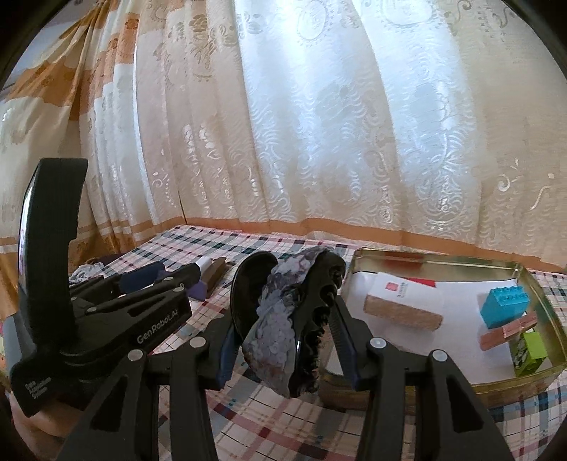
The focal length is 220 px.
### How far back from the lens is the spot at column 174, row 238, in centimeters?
It's 54.6 cm away.

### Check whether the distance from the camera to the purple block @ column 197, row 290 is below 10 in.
Yes.

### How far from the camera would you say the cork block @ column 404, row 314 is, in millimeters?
I'd say 169 mm.

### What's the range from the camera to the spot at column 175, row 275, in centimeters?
I'd estimate 15.0 cm.

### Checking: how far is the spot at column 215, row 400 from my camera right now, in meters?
It's about 0.154 m away.

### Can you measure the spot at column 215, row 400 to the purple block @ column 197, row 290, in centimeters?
10.6 cm

